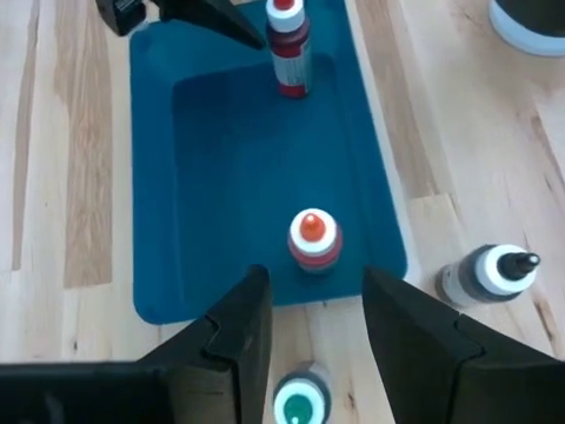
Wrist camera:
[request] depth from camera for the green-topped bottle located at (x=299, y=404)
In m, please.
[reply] 0.200 m
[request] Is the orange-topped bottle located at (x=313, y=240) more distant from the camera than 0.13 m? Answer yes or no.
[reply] yes
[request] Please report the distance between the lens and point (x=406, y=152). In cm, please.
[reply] 33.8 cm
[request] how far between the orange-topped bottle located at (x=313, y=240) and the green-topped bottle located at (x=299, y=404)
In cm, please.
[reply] 8.8 cm
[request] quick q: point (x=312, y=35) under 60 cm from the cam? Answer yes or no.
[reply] yes
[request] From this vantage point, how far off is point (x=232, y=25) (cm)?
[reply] 27.1 cm
